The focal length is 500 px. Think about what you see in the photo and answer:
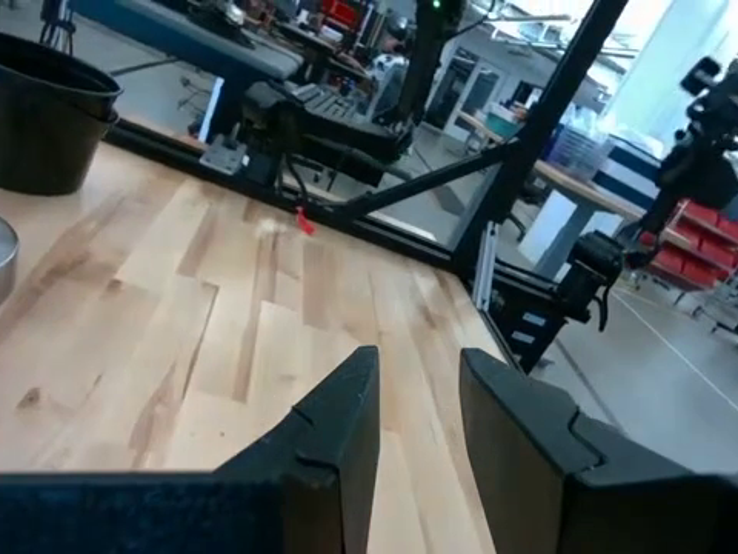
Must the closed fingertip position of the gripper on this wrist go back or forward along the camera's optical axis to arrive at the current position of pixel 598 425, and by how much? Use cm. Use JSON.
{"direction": "back", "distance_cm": 4.0}

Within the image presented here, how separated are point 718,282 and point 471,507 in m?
5.07

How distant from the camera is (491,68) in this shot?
4526mm

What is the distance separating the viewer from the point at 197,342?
15.64 inches

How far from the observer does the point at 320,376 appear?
0.43 meters

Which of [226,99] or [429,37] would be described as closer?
[429,37]

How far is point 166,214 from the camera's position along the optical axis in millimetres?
563

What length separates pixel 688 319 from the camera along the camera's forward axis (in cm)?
512.7

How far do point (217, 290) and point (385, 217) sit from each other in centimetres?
49.0

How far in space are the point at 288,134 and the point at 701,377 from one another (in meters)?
4.10

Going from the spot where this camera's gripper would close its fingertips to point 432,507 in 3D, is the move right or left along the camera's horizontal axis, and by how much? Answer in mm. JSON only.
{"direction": "right", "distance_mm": 34}

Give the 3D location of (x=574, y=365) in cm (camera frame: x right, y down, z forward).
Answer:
(121.6, 52.4, 291.7)

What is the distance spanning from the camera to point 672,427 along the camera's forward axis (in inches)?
107.93

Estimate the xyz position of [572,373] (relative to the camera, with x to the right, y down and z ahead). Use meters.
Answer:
(1.161, 0.548, 2.807)

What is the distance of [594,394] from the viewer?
2.68m

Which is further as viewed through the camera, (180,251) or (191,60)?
(191,60)

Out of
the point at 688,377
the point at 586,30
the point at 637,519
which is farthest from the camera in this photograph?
the point at 688,377

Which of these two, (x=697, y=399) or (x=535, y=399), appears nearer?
(x=535, y=399)

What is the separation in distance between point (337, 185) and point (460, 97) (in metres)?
4.08

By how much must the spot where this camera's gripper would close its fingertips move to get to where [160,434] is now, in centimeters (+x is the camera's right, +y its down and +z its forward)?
(-14.1, 7.8, 19.9)

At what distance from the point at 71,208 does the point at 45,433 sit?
0.28 meters

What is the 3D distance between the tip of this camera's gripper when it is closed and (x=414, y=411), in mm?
345

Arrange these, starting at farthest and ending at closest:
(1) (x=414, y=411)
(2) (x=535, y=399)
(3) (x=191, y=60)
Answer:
(3) (x=191, y=60), (1) (x=414, y=411), (2) (x=535, y=399)

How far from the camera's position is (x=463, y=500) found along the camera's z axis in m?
0.37

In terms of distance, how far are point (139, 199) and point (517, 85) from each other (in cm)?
459.3

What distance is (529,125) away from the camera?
0.79 metres

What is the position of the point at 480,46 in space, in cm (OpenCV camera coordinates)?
(100.7, -207.6, 448.1)
